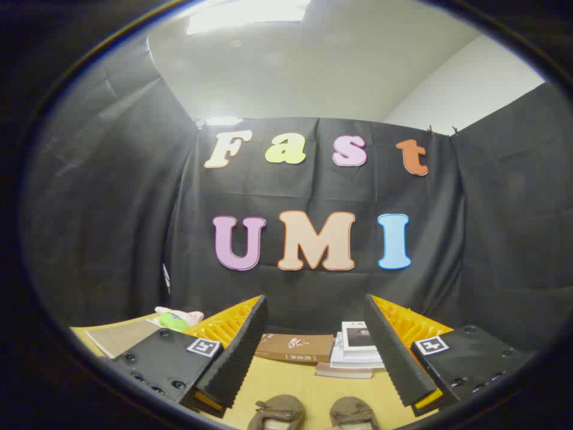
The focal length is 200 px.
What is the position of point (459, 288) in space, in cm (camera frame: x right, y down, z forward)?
(90.1, 45.0, 66.3)

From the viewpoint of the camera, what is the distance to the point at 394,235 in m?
0.840

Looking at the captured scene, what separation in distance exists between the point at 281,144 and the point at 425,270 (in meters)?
1.127

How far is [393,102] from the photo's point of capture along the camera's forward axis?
1.814 metres

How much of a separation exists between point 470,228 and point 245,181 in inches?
50.74

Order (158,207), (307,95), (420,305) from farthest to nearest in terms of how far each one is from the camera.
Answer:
(307,95)
(158,207)
(420,305)

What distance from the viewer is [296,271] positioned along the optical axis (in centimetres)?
90.1

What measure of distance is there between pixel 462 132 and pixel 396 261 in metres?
1.031

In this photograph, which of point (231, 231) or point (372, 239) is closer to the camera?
point (372, 239)

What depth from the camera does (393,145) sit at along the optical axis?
3.200ft

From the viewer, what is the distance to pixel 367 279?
2.664 ft

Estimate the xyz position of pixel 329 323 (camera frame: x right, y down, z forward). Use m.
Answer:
(0.185, 0.597, 0.790)

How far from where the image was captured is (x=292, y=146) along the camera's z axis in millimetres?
1103

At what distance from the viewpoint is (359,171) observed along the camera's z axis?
3.205ft

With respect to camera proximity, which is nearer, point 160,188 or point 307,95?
point 160,188

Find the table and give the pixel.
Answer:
(304, 382)

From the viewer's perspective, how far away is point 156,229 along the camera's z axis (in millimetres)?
921

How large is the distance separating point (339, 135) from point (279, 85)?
53.23 inches
